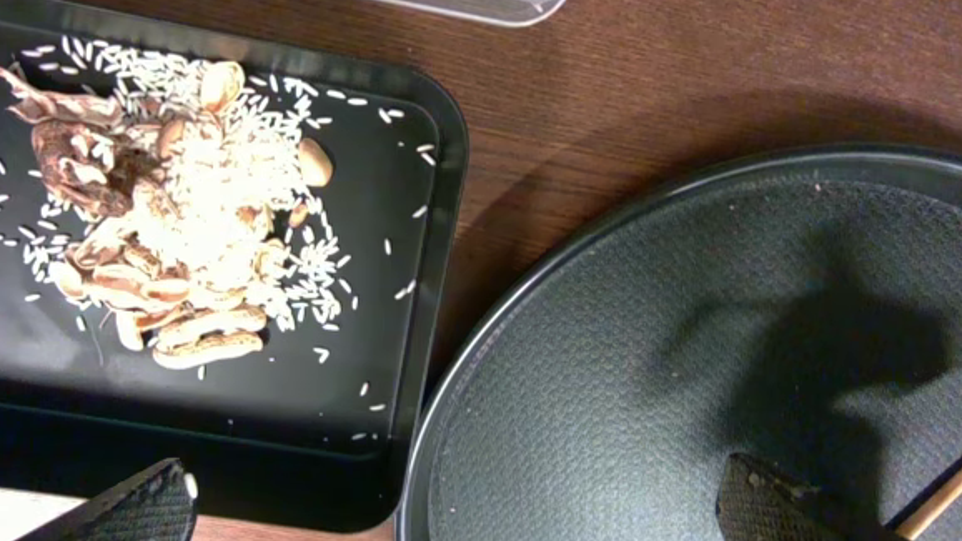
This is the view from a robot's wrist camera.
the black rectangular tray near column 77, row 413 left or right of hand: left
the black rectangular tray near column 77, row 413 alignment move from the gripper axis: left: 18.0 centimetres / down: 8.9 centimetres
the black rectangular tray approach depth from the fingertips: 13.1 centimetres
